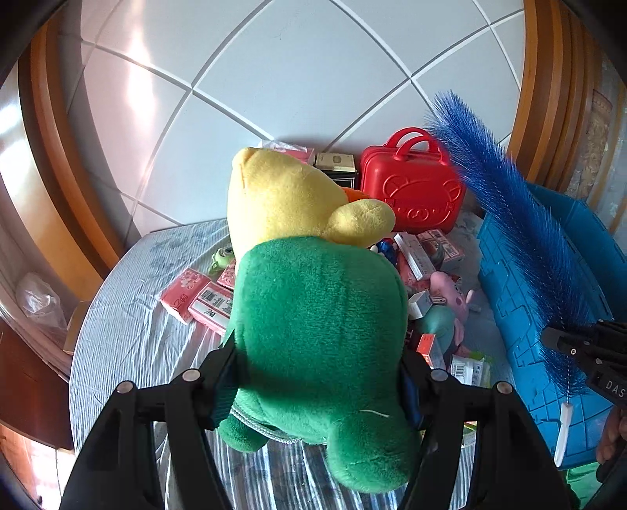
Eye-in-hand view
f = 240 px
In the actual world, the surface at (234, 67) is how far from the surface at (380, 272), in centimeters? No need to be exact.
About 65 cm.
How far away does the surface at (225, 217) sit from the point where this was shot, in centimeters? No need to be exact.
About 77 cm.
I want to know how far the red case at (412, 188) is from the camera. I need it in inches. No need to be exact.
About 21 in.
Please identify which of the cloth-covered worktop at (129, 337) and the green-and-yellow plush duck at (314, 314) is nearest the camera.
The green-and-yellow plush duck.
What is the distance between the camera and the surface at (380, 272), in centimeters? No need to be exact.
About 10 cm.
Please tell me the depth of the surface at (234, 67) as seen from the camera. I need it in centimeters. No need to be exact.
About 43 cm.
